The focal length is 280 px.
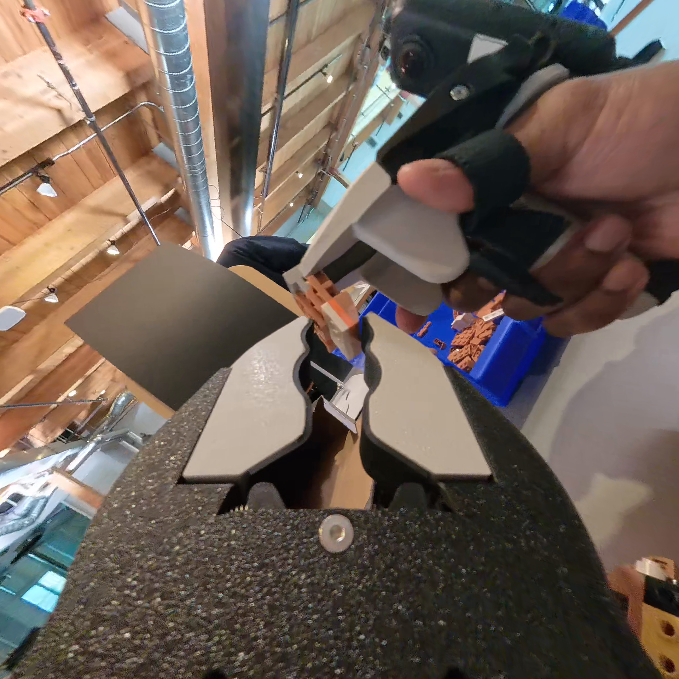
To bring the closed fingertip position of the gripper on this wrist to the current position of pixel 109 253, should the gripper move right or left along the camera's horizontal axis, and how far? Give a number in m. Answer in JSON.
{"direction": "left", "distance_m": 2.801}

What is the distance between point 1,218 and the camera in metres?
2.437

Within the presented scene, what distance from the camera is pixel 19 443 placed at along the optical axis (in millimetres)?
4535

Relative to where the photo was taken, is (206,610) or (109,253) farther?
(109,253)

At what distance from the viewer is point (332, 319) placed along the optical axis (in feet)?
0.405

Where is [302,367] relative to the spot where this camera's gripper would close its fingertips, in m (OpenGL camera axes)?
(-0.012, -0.019, 0.047)

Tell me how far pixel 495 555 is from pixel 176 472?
0.211 feet

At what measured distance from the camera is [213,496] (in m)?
0.059

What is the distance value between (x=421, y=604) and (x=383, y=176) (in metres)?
0.127

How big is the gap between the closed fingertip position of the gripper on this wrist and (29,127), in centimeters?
294.6

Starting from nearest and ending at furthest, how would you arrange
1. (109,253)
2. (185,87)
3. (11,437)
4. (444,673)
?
(444,673) → (185,87) → (109,253) → (11,437)

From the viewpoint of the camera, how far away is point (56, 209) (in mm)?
2779

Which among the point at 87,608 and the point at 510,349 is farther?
the point at 510,349

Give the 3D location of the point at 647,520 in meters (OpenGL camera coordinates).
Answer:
(0.146, -0.086, -0.135)

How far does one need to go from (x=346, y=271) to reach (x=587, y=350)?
20.2cm

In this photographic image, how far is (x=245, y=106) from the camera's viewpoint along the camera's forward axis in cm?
253.1

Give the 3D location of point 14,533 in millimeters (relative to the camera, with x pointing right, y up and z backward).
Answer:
(-5361, -3202, -4702)

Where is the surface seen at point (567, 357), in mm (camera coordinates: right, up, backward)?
(184, -15, -230)

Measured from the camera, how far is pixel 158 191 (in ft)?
10.657

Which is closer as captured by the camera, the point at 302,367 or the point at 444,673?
the point at 444,673

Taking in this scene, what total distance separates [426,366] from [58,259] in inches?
154.75

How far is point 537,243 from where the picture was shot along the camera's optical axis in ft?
0.366

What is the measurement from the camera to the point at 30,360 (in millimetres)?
3472

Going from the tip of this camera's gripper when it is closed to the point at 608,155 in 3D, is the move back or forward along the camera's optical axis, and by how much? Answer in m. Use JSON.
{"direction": "back", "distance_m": 0.046}

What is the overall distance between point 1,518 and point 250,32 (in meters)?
7.271

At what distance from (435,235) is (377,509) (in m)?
0.279

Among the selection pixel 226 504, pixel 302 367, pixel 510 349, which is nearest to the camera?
pixel 226 504
